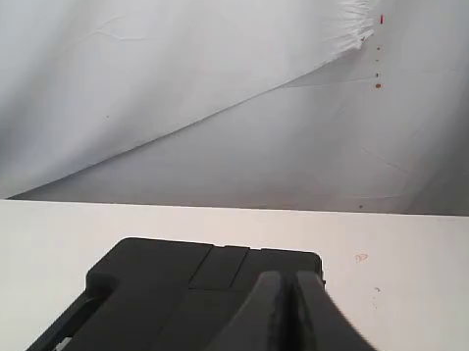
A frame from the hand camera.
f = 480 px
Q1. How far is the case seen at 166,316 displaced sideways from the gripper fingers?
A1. 0.092 metres left

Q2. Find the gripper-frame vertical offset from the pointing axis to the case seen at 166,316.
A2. 0.154 metres down

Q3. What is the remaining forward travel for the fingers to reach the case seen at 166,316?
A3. 0.234 metres

